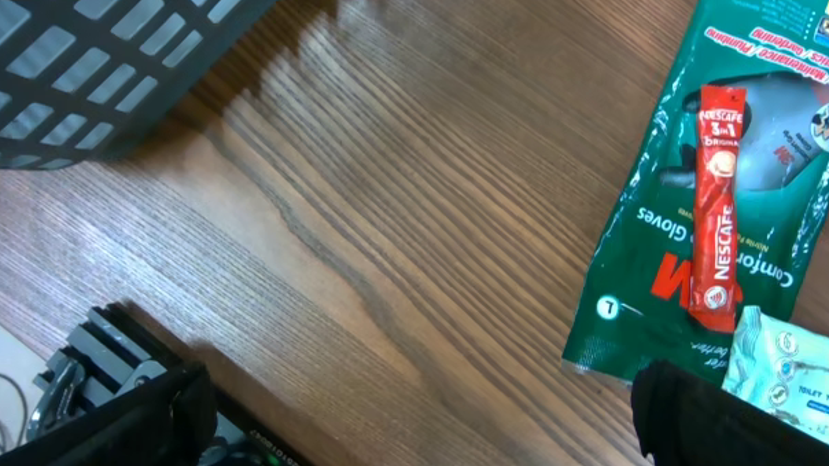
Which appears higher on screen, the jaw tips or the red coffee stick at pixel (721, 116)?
the red coffee stick at pixel (721, 116)
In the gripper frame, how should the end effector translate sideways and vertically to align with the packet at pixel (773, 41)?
right by 22.3 cm; up by 5.4 cm
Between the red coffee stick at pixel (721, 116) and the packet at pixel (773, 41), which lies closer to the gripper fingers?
the red coffee stick
